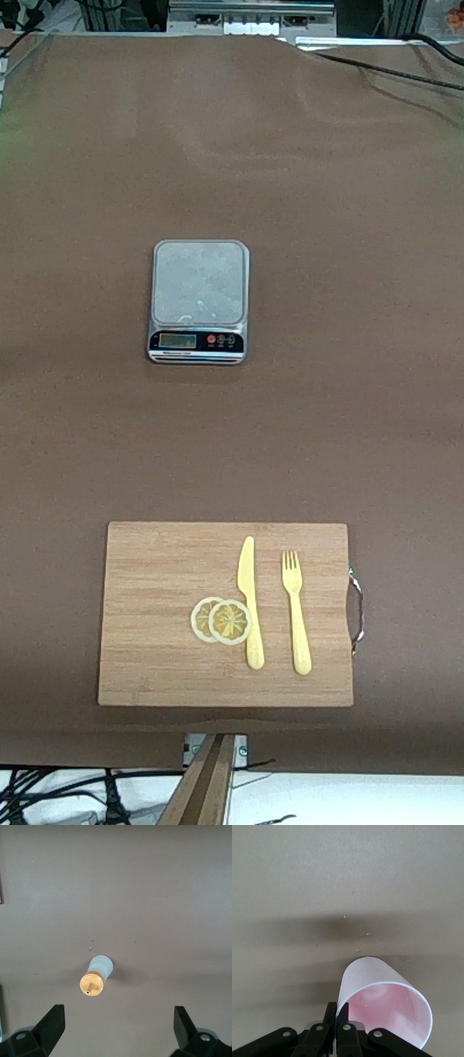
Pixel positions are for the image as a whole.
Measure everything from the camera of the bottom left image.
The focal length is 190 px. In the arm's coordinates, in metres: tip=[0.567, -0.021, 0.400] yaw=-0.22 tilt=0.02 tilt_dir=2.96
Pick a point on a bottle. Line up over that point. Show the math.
Bottle: at (96, 975)
Where the gripper would land: (131, 946)
Gap right in the image ~ -0.075 m
Gap up in the image ~ -0.042 m
Image right, in the arm's axes = (cos(yaw), sin(yaw)) = (cos(-0.22), sin(-0.22)) = (0.976, -0.218)
Image up, in the arm's axes = (-sin(yaw), cos(yaw)) = (0.218, 0.976)
Move = gap right * image right + gap up * image up = -0.075 * (0.976, -0.218) + (-0.042) * (0.218, 0.976) = (-0.082, -0.025) m
New position = tip + move = (0.567, -0.021) + (-0.082, -0.025) = (0.485, -0.046) m
Length of the move = sqrt((-0.082)**2 + (-0.025)**2) = 0.086 m
Lined up before the move (within 0.02 m)? 0.086 >= 0.02, so no
